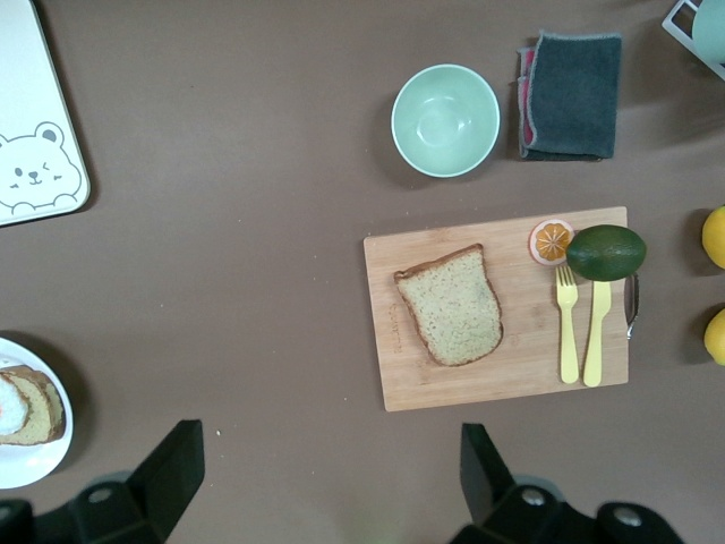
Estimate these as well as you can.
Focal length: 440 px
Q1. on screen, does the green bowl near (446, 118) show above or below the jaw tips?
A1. In the frame, the green bowl near (446, 118) is above the jaw tips.

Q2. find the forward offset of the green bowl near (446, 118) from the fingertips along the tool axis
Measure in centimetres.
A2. I'd say 38 centimetres.

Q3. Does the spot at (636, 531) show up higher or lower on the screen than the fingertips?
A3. In the picture, the spot at (636, 531) appears lower than the fingertips.

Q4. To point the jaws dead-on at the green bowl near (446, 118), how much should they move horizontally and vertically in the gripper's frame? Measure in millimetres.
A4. It's 111 millimetres right and 202 millimetres up.

